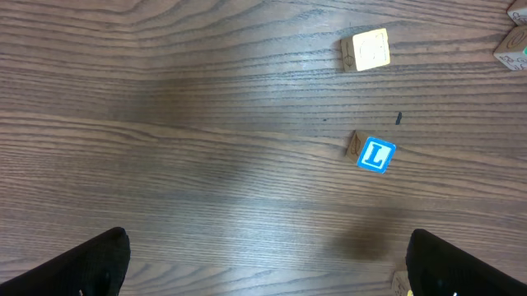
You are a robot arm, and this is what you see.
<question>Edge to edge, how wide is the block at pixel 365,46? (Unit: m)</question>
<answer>0.038</answer>
